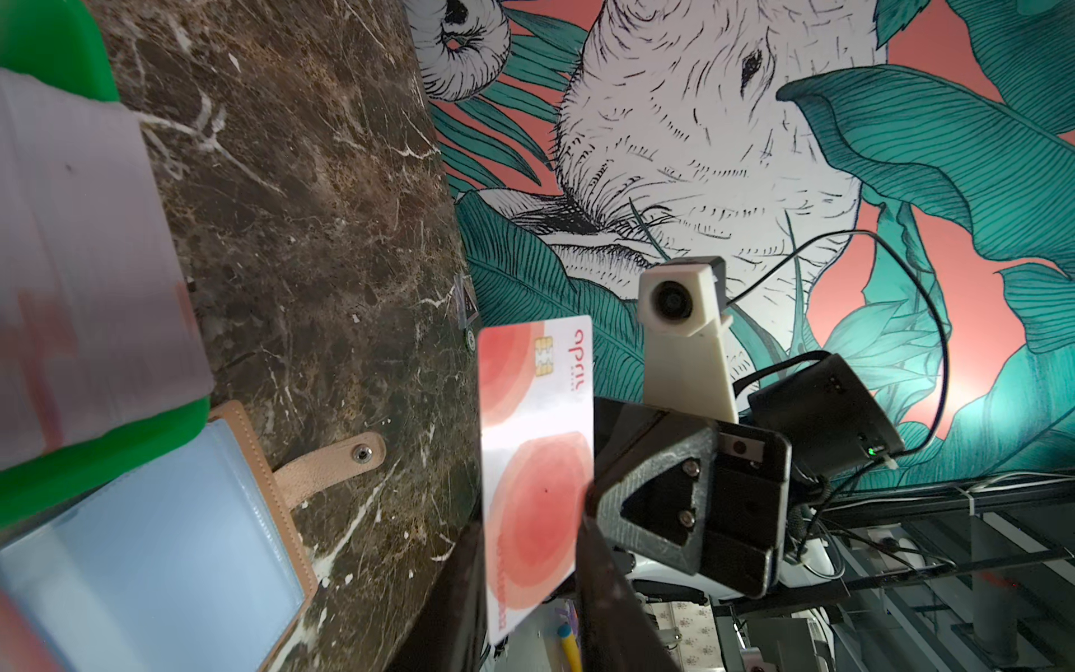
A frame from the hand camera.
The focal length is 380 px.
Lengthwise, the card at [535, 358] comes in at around 8 cm.
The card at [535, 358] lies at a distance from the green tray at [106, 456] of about 11 cm.
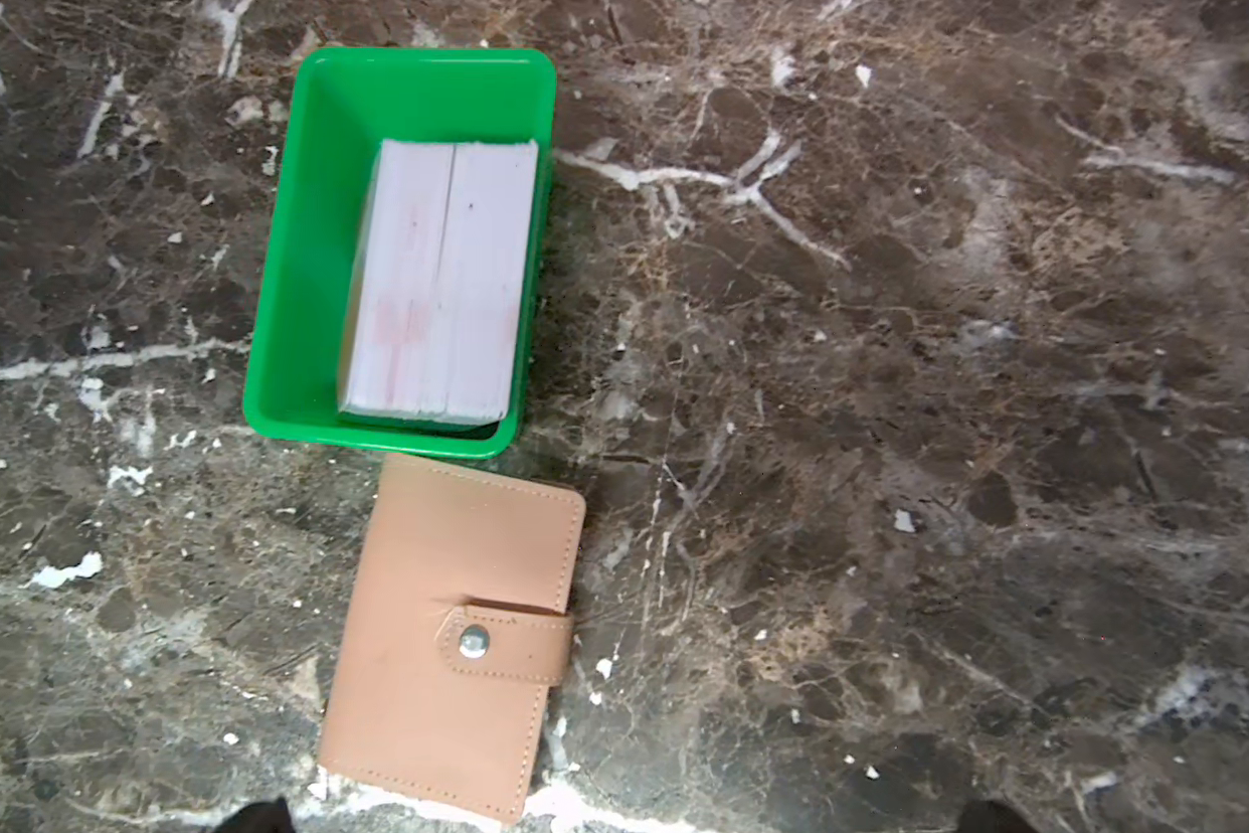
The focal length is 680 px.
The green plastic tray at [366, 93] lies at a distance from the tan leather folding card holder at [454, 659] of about 19 cm.
